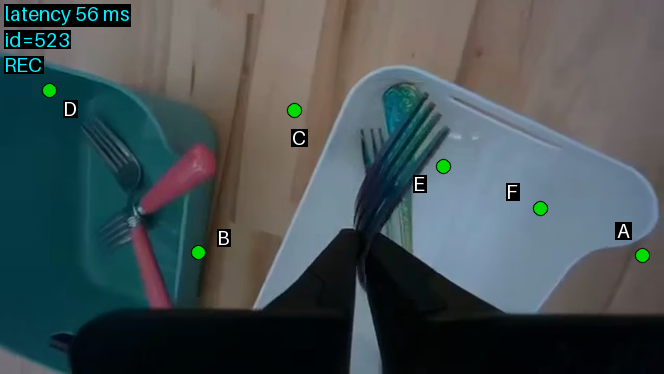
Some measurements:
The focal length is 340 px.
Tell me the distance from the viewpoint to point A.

Looks like 21.5cm.

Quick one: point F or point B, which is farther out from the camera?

Point B, I'd say.

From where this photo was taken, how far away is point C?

It's 24.1cm away.

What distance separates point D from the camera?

About 22.6cm from the camera.

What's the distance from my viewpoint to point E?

Depth: 22.6cm.

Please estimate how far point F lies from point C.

It's about 18.0cm.

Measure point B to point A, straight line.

Around 30.9cm, point to point.

